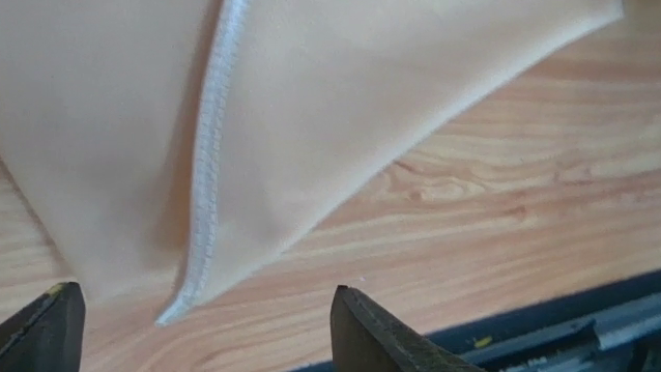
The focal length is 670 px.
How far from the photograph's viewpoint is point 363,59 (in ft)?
0.773

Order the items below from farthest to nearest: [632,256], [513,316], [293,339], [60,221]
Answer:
[632,256]
[513,316]
[293,339]
[60,221]

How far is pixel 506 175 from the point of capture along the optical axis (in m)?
0.324

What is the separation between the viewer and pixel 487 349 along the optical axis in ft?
1.232

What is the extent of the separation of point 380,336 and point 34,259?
0.130 metres

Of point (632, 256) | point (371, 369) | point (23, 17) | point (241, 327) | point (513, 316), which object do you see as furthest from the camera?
point (632, 256)

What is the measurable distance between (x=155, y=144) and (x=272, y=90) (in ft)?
0.141

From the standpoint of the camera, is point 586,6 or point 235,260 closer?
point 235,260

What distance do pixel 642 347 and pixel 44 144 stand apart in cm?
42.1

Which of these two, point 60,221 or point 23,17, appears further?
point 60,221

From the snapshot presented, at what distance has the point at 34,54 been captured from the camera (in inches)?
6.84

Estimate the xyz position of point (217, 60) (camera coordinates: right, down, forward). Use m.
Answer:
(-0.035, -0.038, 0.203)

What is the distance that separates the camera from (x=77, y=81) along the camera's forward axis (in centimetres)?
18.4

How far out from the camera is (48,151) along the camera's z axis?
0.185 m

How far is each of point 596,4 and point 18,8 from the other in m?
0.223

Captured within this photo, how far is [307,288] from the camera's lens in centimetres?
27.3

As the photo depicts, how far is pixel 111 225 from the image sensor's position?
0.207 metres

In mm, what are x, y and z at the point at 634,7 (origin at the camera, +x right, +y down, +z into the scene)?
(134, -80, 335)

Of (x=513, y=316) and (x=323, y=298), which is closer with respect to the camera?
(x=323, y=298)

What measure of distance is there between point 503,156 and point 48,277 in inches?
8.08

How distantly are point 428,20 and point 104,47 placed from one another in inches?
4.51

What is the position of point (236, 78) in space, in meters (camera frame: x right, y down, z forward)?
(-0.030, -0.034, 0.213)

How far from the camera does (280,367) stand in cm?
28.0
